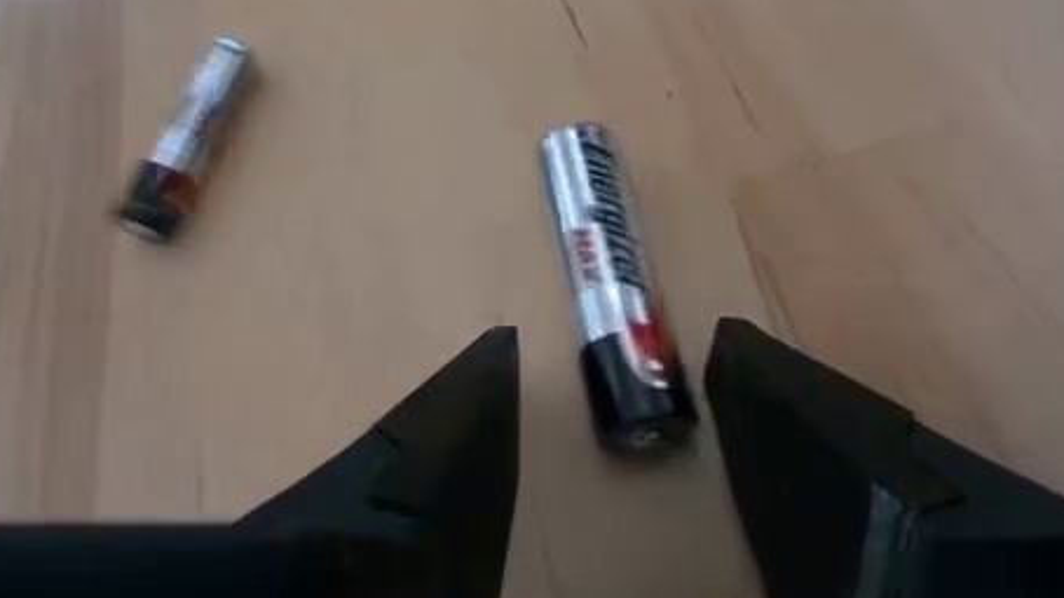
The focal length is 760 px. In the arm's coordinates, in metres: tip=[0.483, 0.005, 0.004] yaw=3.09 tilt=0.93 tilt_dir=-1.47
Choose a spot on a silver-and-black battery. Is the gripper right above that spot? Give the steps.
Silver-and-black battery: pixel (608, 280)
Where the gripper would land: (607, 361)
Gap right in the picture ~ 0.003 m
Gap up in the picture ~ 0.007 m
Picture right, in the arm's axes = (cos(yaw), sin(yaw)) = (cos(3.09), sin(3.09)) = (-0.999, 0.052)
Picture up, in the arm's axes = (-sin(yaw), cos(yaw)) = (-0.052, -0.999)
Move = gap right * picture right + gap up * picture up = 0.003 * (-0.999, 0.052) + 0.007 * (-0.052, -0.999) = (-0.003, -0.007) m
Target = tip + move = (0.483, 0.005) + (-0.003, -0.007) = (0.480, -0.002) m
Length of the move = sqrt((-0.003)**2 + (-0.007)**2) = 0.008 m
Lined up (within 0.02 m)? 0.008 < 0.02, so yes
